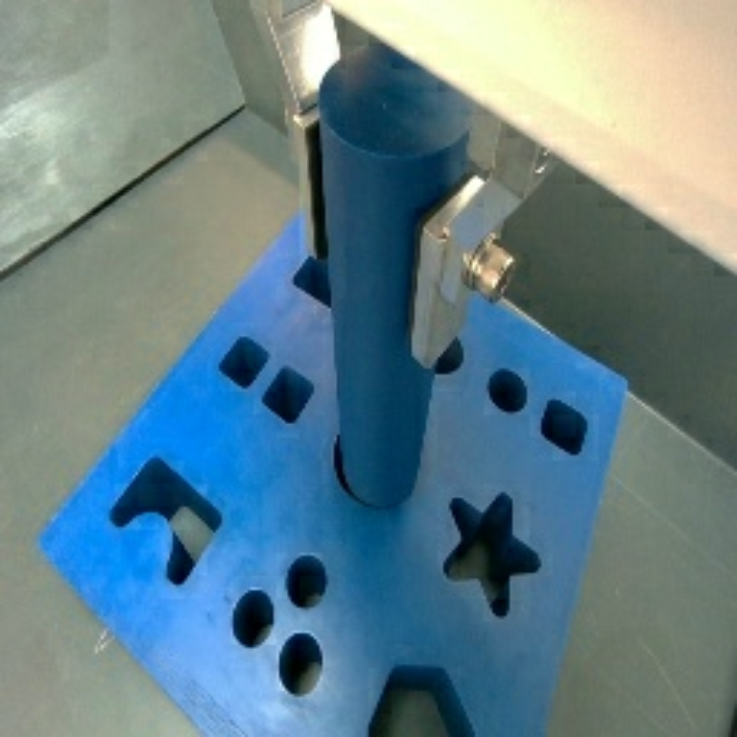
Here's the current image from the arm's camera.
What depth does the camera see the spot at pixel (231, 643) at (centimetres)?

20 centimetres

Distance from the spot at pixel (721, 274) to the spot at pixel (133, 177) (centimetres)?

45 centimetres

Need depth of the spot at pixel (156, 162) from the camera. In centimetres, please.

42 centimetres

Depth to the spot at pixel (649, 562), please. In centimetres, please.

26 centimetres

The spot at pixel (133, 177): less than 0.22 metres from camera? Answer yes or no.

No

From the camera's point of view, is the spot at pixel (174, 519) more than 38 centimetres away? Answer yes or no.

No

